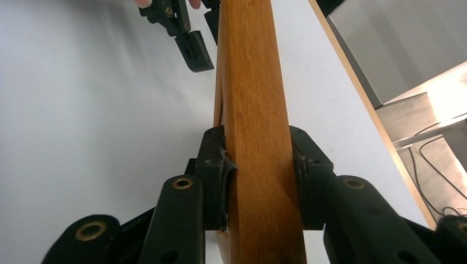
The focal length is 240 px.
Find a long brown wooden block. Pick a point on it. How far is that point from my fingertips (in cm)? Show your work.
Where the fingertips would meet: pixel (252, 145), depth ≈ 11.2 cm
Long brown wooden block: pixel (253, 110), depth ≈ 8.6 cm
Ahead = object depth − fingertip depth = 8.6 − 11.2 = -2.6 cm
Right of the fingertips ≈ -0.1 cm
Down from the fingertips ≈ -1.4 cm
Straight-line distance = √(ahead² + right² + down²) = √((-2.6)² + (-0.1)² + (-1.4)²) = 3.0 cm
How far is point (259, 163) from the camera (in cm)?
8.0
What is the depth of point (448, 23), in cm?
125.6
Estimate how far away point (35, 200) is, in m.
0.18
